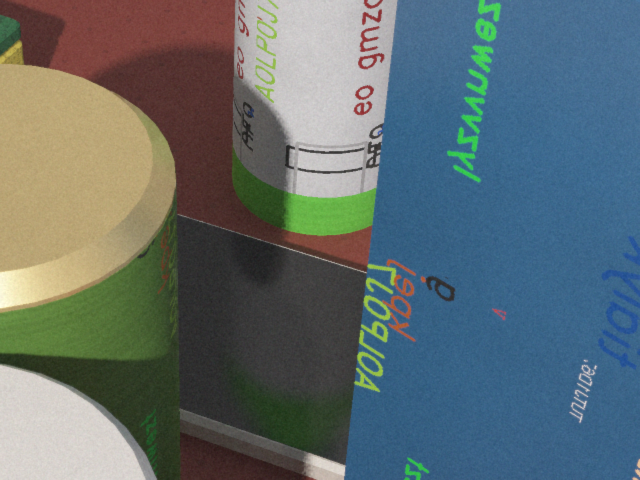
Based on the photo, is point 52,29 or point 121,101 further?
point 52,29

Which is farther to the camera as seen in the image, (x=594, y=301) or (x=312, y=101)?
(x=312, y=101)

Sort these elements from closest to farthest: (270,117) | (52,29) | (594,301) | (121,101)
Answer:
1. (594,301)
2. (121,101)
3. (270,117)
4. (52,29)

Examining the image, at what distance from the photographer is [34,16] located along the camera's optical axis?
0.495m

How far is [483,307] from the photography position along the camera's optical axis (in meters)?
0.251

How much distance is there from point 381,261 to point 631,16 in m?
0.081

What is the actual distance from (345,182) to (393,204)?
0.154 m

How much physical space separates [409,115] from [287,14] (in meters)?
0.139

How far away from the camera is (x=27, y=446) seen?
0.697 feet

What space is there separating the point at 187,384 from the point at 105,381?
0.113 metres

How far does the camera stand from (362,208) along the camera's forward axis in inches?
16.41

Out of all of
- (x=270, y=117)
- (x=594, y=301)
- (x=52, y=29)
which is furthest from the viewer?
(x=52, y=29)

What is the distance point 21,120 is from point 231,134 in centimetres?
19.9

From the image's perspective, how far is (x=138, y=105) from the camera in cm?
46.1

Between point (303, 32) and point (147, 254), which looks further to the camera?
point (303, 32)

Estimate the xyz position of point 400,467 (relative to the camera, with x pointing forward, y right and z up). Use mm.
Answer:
(294, 17, -48)

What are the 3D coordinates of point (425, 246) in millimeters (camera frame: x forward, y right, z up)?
(253, 19, -1)

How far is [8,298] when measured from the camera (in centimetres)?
22.7

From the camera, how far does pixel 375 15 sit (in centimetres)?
37.0

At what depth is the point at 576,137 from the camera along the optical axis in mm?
217

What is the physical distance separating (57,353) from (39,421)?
0.024 meters

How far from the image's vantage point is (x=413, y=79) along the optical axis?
0.767 feet

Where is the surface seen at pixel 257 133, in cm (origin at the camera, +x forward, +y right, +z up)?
(40.4, -1.8, 3.1)
